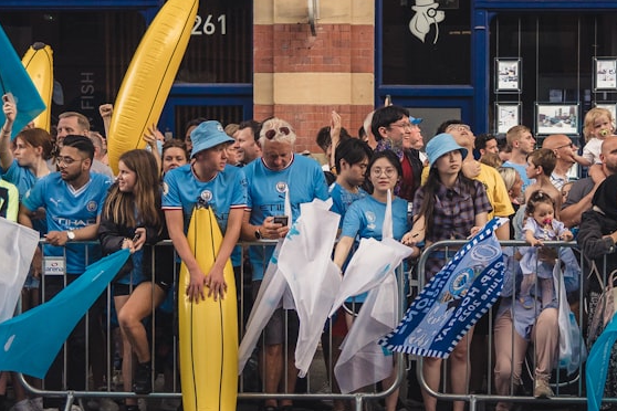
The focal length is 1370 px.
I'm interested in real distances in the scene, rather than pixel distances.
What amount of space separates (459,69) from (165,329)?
7444mm

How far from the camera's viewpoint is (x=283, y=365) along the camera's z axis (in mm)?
8568

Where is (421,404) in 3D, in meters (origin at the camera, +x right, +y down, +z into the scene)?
(0.77, 1.36, 9.27)

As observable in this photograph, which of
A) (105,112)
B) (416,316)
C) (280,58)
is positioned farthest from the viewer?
(280,58)

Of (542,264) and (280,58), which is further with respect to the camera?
(280,58)

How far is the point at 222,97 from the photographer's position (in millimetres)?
15454

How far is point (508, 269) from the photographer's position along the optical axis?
27.3ft

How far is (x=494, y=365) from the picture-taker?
8800 millimetres

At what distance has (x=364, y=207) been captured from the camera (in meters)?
8.44

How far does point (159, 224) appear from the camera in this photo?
27.8 ft

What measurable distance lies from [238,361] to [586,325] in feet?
7.08

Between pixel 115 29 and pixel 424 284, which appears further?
pixel 115 29

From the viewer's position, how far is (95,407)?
365 inches

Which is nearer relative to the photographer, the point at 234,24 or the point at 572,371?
the point at 572,371

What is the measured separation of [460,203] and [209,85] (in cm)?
742

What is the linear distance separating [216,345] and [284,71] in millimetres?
7394

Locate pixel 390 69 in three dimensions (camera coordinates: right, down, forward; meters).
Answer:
(0.92, -1.53, 15.25)

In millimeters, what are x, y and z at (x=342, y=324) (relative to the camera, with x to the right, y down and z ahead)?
(215, 757, 8701)

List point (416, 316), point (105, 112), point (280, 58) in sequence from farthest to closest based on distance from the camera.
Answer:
point (280, 58)
point (105, 112)
point (416, 316)

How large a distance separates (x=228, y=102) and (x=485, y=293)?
787 centimetres

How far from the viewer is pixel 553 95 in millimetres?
15040

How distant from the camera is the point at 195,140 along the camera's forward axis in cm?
845

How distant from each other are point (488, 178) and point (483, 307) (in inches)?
55.4
